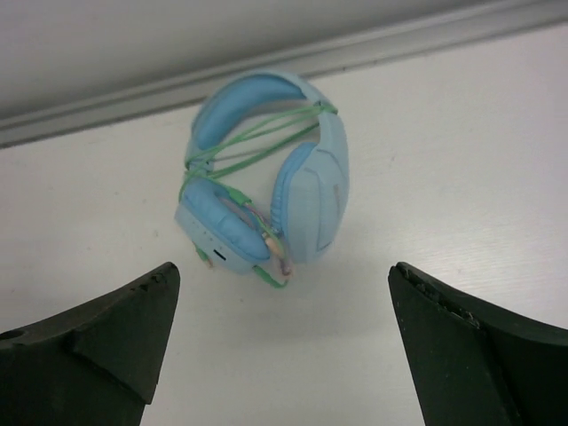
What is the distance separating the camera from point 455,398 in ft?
0.298

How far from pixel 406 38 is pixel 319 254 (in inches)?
11.27

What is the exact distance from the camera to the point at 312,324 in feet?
1.241

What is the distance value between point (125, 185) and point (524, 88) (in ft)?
1.580

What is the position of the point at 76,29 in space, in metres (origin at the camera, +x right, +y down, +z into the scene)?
(-0.241, -0.219, 0.396)

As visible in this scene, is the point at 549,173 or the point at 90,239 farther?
the point at 90,239

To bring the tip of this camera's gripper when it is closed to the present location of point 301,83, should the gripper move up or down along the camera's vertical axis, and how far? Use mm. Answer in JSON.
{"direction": "up", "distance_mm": 156}

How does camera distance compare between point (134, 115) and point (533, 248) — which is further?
point (134, 115)

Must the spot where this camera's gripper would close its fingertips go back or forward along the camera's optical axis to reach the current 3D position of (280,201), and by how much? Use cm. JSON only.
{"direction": "forward", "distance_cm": 16.2}

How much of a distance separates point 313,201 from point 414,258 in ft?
0.457

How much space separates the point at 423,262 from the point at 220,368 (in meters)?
0.254

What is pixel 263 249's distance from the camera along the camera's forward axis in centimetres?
30.7

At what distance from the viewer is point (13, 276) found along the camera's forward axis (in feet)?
1.525

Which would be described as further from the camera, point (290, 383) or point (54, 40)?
point (54, 40)

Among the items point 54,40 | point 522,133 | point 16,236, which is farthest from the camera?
point 16,236

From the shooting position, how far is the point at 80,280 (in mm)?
444

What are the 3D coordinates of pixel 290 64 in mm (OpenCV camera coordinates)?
(6, -198, 442)

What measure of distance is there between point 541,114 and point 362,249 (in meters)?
0.234

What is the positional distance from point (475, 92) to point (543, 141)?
0.086 metres

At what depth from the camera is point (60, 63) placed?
443 mm

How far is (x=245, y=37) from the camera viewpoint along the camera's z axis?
17.11 inches

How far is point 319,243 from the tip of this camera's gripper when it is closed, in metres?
0.183

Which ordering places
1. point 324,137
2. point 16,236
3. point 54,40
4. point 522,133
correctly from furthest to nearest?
1. point 16,236
2. point 54,40
3. point 522,133
4. point 324,137

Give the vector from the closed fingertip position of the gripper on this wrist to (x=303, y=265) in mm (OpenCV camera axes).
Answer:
(21, 30, 241)

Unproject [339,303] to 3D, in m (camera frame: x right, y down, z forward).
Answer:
(0.058, 0.093, 0.376)

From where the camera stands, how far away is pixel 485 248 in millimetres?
352

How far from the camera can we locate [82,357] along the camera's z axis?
7.7 cm
